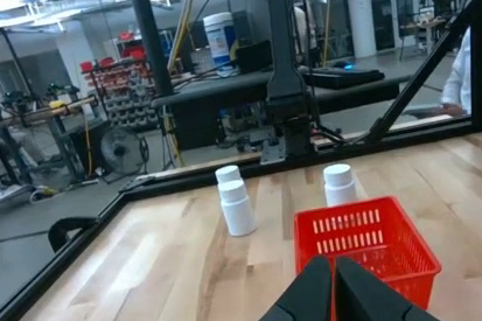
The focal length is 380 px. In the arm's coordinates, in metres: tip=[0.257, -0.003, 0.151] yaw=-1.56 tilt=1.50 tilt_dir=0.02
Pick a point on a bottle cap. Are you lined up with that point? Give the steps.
Bottle cap: at (336, 173)
Spot straight below the gripper: below the picture
Offset right in the picture ≈ 0.020 m
Offset up in the picture ≈ 0.362 m
Picture right, in the arm's axes = (cos(yaw), sin(yaw)) = (cos(-1.56), sin(-1.56)) = (0.011, -1.000)
Picture up, in the arm's axes = (-sin(yaw), cos(yaw)) = (1.000, 0.011)
Move = offset right × picture right + offset up × picture up = 0.020 × (0.011, -1.000) + 0.362 × (1.000, 0.011) = (0.362, -0.016) m
New position = tip + move = (0.257, -0.003) + (0.362, -0.016) = (0.619, -0.019) m
Distance to move = √(0.362² + (-0.016)²) = 0.362 m
Lined up (within 0.02 m)? 0.362 ≥ 0.02, so no
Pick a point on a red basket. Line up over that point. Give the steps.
Red basket: at (365, 231)
Spot straight below the gripper: below the picture
Offset right in the picture ≈ 0.039 m
Offset up in the picture ≈ 0.278 m
Picture right, in the arm's axes = (cos(yaw), sin(yaw)) = (cos(-1.56), sin(-1.56)) = (0.011, -1.000)
Picture up, in the arm's axes = (-sin(yaw), cos(yaw)) = (1.000, 0.011)
Move = offset right × picture right + offset up × picture up = 0.039 × (0.011, -1.000) + 0.278 × (1.000, 0.011) = (0.278, -0.036) m
New position = tip + move = (0.257, -0.003) + (0.278, -0.036) = (0.535, -0.039) m
Distance to move = √(0.278² + (-0.036)²) = 0.280 m
Lined up to begin with (within 0.02 m)? 0.280 ≥ 0.02, so no
